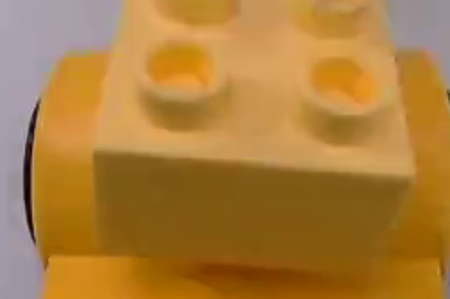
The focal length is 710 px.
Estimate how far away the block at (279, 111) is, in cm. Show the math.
Actual size: about 3.2 cm
Edges: (100, 97), (406, 121)
Apparent size = sqrt((406 - 100)^2 + (121 - 97)^2) = 307 px
Distance from the camera = focal length * actual size / apparent size = 710 * 3.2 / 307 = 7.4 cm
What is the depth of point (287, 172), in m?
0.070
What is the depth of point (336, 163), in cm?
7.0
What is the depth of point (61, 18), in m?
0.156
